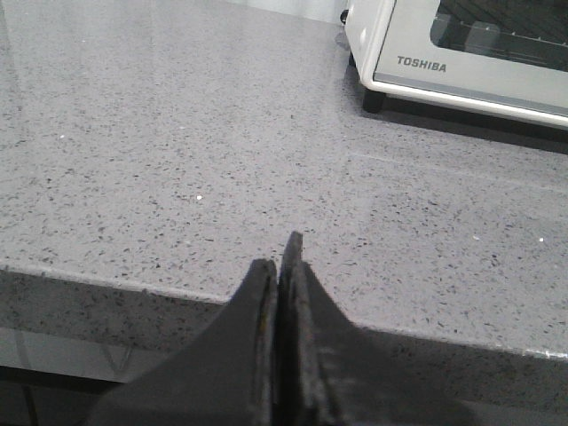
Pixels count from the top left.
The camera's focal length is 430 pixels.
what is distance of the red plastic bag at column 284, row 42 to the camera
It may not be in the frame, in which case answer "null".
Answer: null
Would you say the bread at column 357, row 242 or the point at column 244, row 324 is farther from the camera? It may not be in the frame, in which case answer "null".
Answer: null
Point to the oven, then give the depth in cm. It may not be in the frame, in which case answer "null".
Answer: column 461, row 62, 35.2 centimeters
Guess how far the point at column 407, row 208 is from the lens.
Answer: 26.5 centimeters
